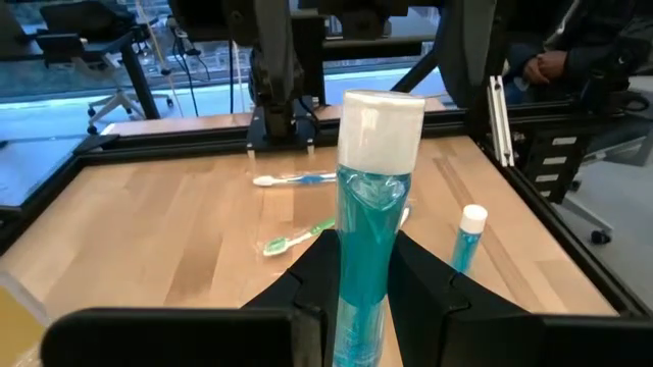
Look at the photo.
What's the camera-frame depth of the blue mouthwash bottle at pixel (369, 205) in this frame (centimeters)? 8.8 cm
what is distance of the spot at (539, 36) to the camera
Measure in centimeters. 16.3 cm
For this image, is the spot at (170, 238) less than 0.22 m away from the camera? No
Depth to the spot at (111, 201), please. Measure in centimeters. 51.4 cm
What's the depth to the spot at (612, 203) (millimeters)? 1628 mm
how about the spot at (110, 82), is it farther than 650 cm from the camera No
